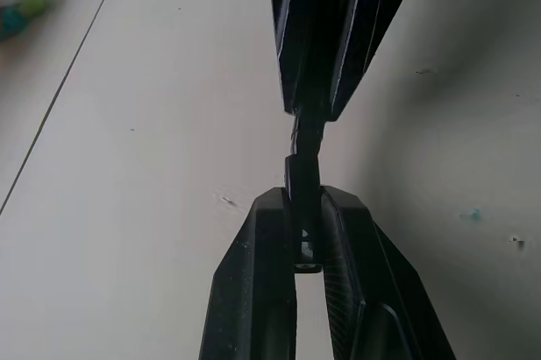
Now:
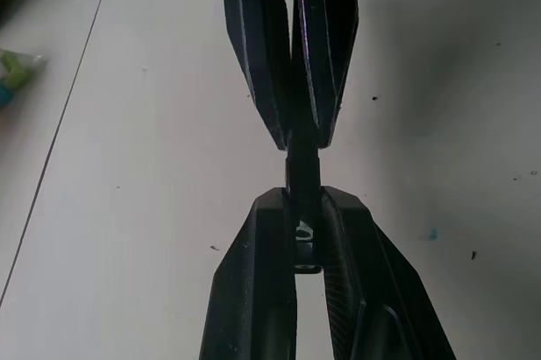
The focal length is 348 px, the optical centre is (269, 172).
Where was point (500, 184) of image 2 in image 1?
out of view
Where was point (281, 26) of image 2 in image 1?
moved
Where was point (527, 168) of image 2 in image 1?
out of view
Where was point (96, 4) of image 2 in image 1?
out of view
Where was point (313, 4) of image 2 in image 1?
moved
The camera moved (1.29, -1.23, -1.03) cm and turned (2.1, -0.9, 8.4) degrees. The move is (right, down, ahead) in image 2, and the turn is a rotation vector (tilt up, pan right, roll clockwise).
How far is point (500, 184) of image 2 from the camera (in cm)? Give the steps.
Match in image 1: out of view, so can't triangulate
Depth by eye ≈ 10.7 cm
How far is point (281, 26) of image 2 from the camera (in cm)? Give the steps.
Match in image 1: it moved, so can't triangulate
Depth by eye ≈ 9.6 cm
